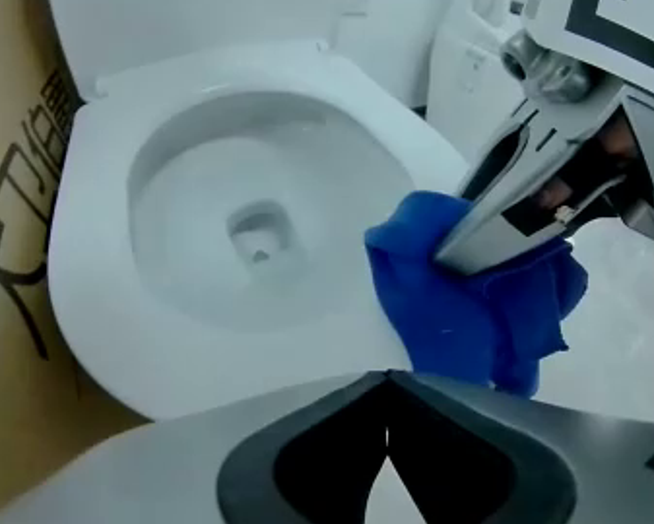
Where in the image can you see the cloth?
[476, 305]

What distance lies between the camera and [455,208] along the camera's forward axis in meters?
0.153

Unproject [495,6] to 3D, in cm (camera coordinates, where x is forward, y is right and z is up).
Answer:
(46.9, 37.8, 60.9)

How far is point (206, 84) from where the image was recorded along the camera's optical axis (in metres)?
0.322

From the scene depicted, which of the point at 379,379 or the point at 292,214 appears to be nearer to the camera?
the point at 379,379

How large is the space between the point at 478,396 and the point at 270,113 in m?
0.397

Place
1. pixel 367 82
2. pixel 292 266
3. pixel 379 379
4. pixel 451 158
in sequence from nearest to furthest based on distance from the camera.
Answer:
pixel 379 379, pixel 451 158, pixel 367 82, pixel 292 266

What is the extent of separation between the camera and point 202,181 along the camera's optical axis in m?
0.408

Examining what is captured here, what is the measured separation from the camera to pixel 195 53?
332mm

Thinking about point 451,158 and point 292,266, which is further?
point 292,266

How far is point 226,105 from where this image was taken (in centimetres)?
34.1

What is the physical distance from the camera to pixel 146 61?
12.30 inches

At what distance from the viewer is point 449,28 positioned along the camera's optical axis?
617 mm

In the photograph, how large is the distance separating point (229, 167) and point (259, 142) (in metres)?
0.057

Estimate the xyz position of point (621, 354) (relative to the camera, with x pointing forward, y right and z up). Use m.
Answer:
(0.518, 0.733, -0.269)

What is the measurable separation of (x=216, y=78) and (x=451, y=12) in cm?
70.6

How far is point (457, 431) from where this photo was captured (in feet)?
0.224

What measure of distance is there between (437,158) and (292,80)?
0.704 ft
